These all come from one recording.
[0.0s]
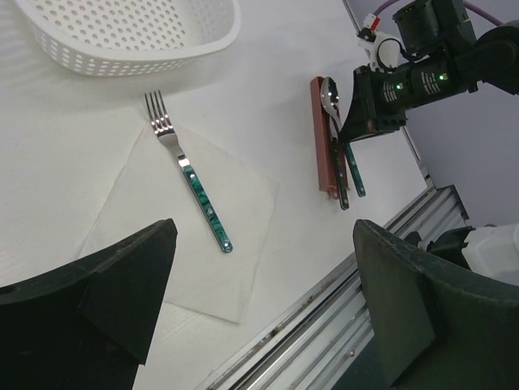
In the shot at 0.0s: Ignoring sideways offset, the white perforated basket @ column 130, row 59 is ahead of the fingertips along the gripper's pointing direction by 216 mm.
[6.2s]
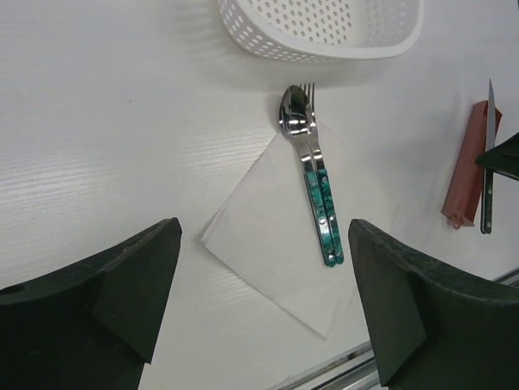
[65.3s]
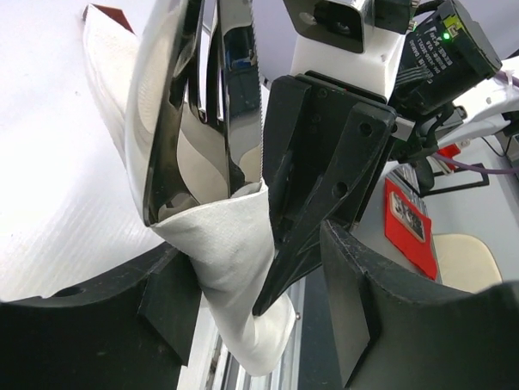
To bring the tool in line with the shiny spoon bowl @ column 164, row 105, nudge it left.
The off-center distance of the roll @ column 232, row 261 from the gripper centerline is 9 mm to the left.
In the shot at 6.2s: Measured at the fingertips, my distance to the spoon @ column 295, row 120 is 242 mm.
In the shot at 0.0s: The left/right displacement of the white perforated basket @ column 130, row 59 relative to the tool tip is 135 mm to the left.
